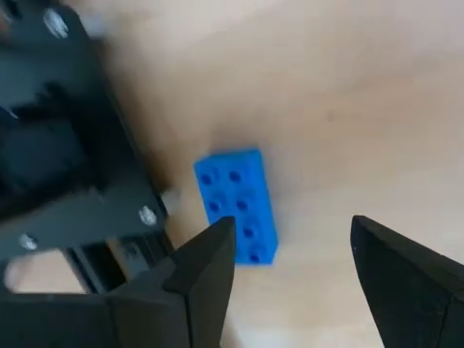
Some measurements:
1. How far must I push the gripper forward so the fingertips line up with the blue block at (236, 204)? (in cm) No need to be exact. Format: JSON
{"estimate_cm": 6}
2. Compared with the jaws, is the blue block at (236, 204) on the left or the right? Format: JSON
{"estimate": "left"}
